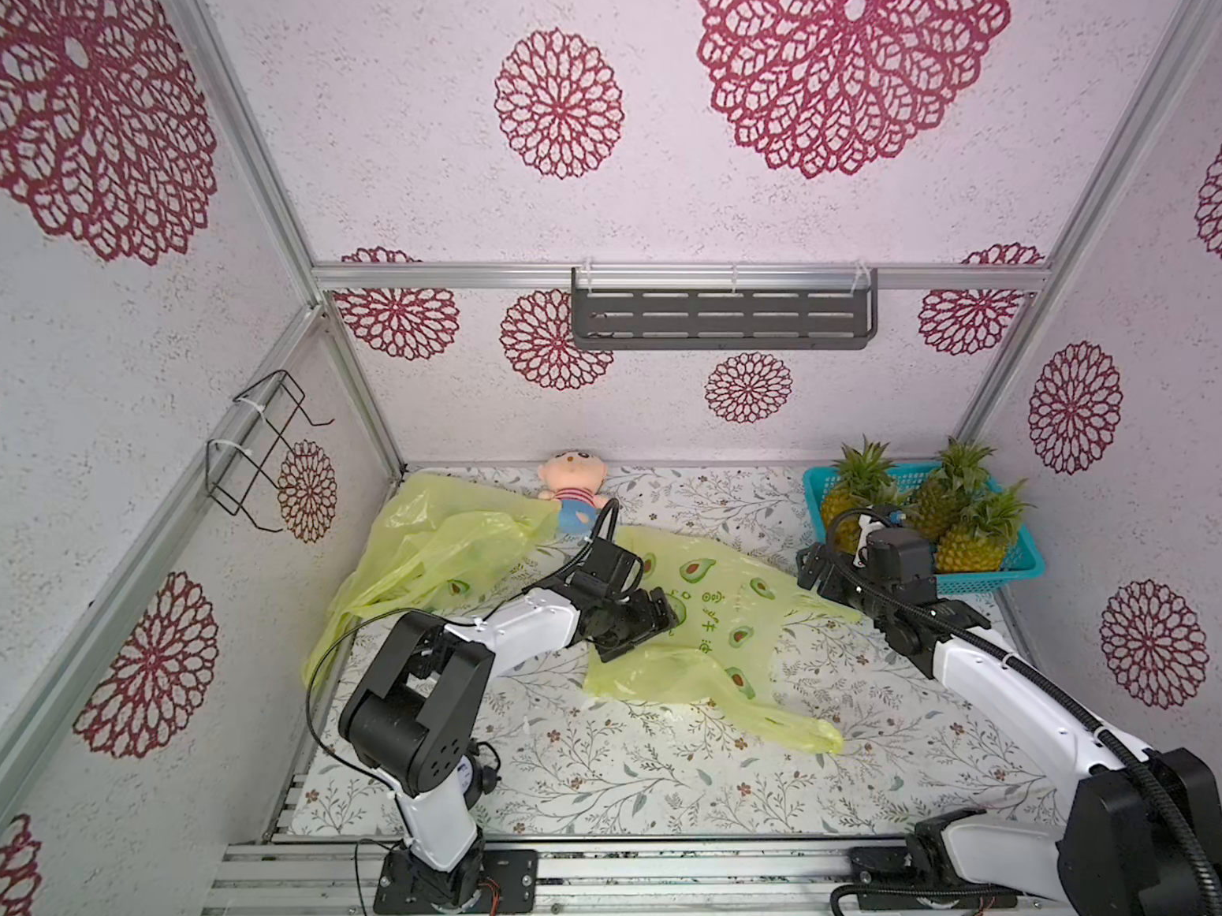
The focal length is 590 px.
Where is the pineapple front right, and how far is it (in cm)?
(979, 542), 95.2 cm
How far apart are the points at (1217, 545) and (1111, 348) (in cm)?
32.9
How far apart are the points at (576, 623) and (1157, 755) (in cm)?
52.3
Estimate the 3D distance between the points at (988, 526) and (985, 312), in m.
0.393
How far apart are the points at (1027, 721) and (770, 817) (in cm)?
42.3
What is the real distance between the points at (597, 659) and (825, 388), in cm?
68.1
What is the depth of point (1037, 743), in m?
0.493
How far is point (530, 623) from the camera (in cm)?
59.9
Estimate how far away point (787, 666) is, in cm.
95.1
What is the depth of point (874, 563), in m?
0.686
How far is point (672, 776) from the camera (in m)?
0.845
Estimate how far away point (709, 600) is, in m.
0.946
